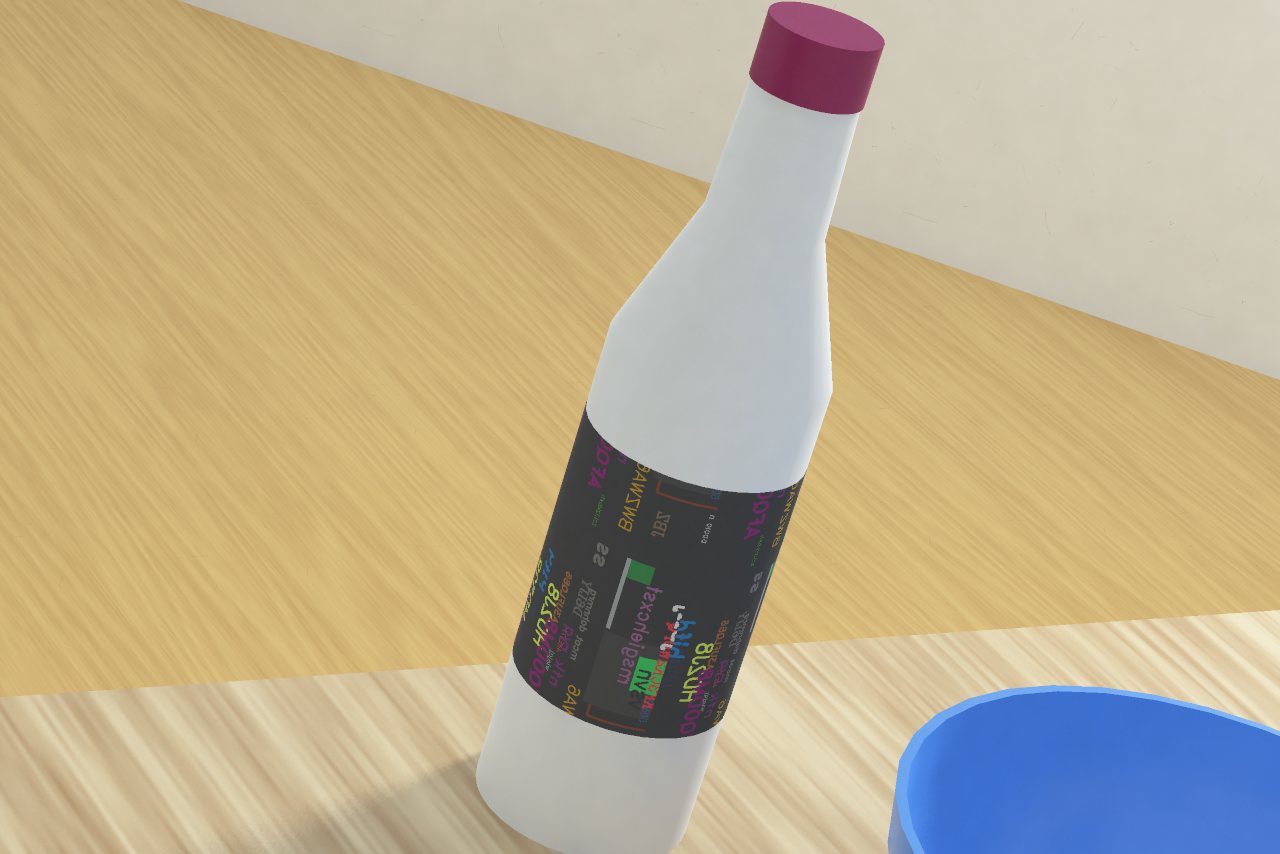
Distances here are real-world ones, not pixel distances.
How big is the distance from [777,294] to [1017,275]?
3.194 m

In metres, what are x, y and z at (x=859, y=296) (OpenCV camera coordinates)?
(0.250, -0.149, 3.856)

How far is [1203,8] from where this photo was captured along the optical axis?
384.6 cm

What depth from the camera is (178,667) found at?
107.40 inches

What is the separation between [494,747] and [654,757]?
0.155 feet

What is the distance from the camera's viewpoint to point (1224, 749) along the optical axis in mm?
926

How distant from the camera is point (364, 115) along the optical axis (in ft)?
12.906

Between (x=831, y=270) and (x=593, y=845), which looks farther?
(x=831, y=270)

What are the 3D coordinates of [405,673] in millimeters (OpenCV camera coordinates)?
(-67, 70, 964)

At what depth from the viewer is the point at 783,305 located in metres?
0.846

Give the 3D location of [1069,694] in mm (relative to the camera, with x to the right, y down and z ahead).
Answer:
(116, 72, 912)

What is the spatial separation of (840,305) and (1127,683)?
274.1 centimetres

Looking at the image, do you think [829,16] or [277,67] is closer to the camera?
[829,16]

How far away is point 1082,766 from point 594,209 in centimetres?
297.4

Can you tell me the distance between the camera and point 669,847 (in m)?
0.917

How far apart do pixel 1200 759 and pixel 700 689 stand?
0.475ft

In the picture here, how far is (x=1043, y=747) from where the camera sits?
914 millimetres

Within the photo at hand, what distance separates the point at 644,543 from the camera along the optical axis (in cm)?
86.4

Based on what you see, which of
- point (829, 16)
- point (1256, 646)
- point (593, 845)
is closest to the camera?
point (829, 16)

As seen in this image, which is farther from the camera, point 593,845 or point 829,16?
point 593,845

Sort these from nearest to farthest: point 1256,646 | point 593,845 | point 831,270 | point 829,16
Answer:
1. point 829,16
2. point 593,845
3. point 1256,646
4. point 831,270

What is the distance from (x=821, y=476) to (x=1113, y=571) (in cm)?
30.7

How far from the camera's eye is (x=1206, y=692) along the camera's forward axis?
1.095 meters
